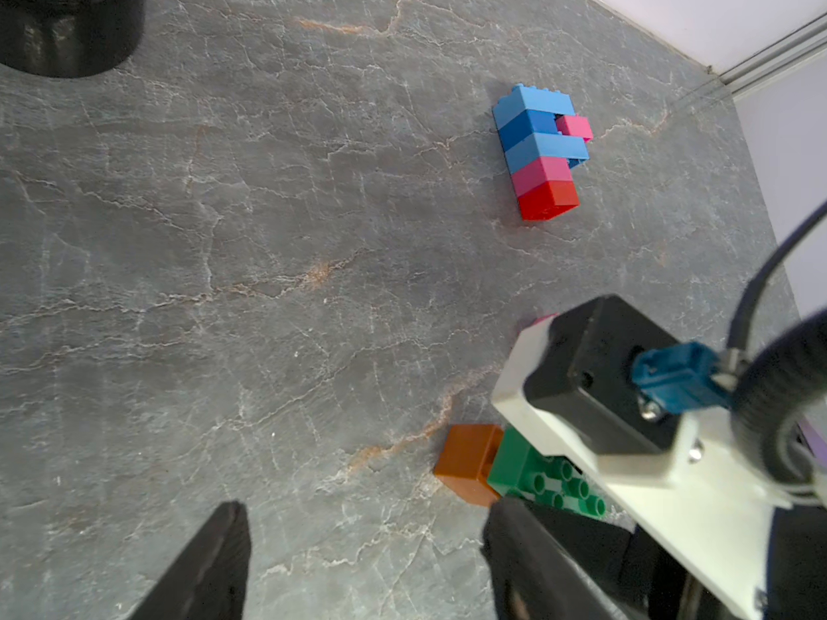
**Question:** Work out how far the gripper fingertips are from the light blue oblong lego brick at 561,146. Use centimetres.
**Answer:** 34.5 centimeters

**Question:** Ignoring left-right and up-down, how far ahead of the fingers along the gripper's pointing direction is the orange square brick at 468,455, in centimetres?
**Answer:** 11.7 centimeters

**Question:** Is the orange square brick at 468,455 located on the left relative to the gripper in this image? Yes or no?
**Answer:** No

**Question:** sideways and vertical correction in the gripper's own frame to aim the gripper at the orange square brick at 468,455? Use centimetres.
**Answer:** Right by 6.0 centimeters and down by 11.0 centimeters

